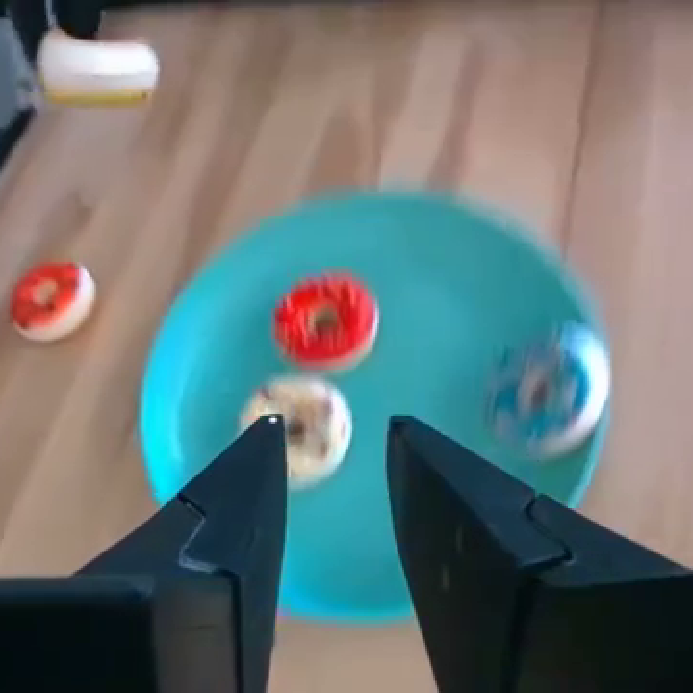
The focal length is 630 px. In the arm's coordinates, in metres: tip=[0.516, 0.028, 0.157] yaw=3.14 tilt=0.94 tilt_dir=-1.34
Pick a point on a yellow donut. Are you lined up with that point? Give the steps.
Yellow donut: at (99, 70)
Where the gripper would land if lowered vertically: (441, 603)
Error right in the picture ≈ -0.072 m
Error up in the picture ≈ 0.133 m
Picture right, in the arm's axes = (cos(yaw), sin(yaw)) = (cos(3.14), sin(3.14)) = (-1.000, 0.002)
Picture up, in the arm's axes = (-sin(yaw), cos(yaw)) = (-0.002, -1.000)
Move = error right · picture right + error up · picture up = -0.072 · (-1.000, 0.002) + 0.133 · (-0.002, -1.000) = (0.072, -0.133) m
Goal = tip + move = (0.516, 0.028) + (0.072, -0.133) = (0.588, -0.105) m
Length of the move = √(0.072² + (-0.133)²) = 0.151 m
Lined up (within 0.02 m)? 0.151 ≥ 0.02, so no
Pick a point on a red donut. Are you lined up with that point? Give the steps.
Red donut: at (326, 320)
Where the gripper would land if lowered vertically: (441, 603)
Error right in the picture ≈ -0.035 m
Error up in the picture ≈ 0.119 m
Picture right, in the arm's axes = (cos(yaw), sin(yaw)) = (cos(3.14), sin(3.14)) = (-1.000, 0.002)
Picture up, in the arm's axes = (-sin(yaw), cos(yaw)) = (-0.002, -1.000)
Move = error right · picture right + error up · picture up = -0.035 · (-1.000, 0.002) + 0.119 · (-0.002, -1.000) = (0.035, -0.119) m
Goal = tip + move = (0.516, 0.028) + (0.035, -0.119) = (0.551, -0.091) m
Length of the move = √(0.035² + (-0.119)²) = 0.124 m
Lined up (within 0.02 m)? 0.124 ≥ 0.02, so no
